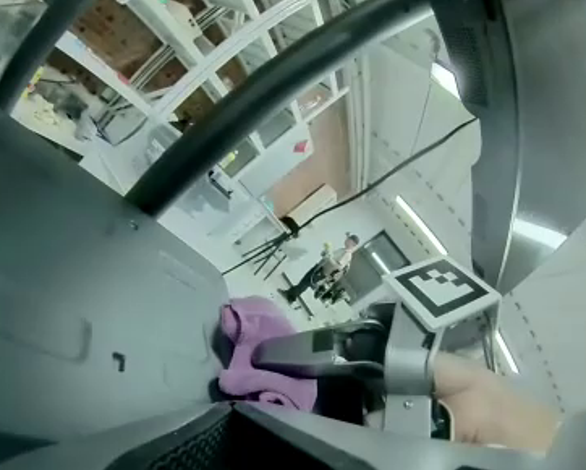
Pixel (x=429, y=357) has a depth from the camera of 0.129 m.
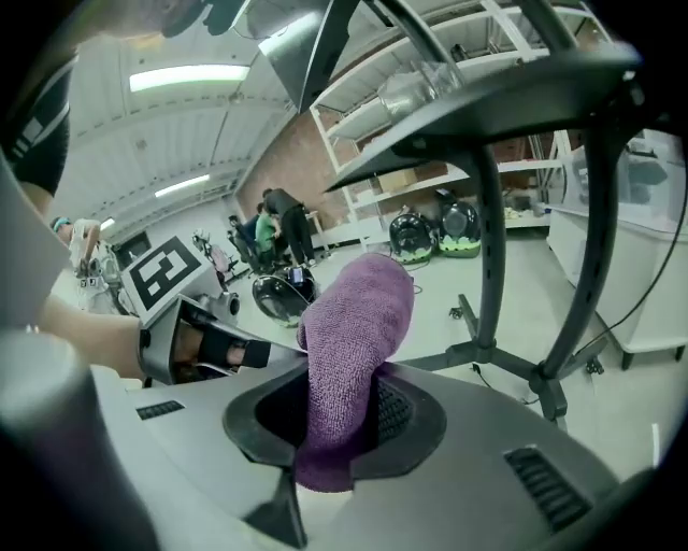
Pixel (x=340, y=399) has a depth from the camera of 0.071 m.
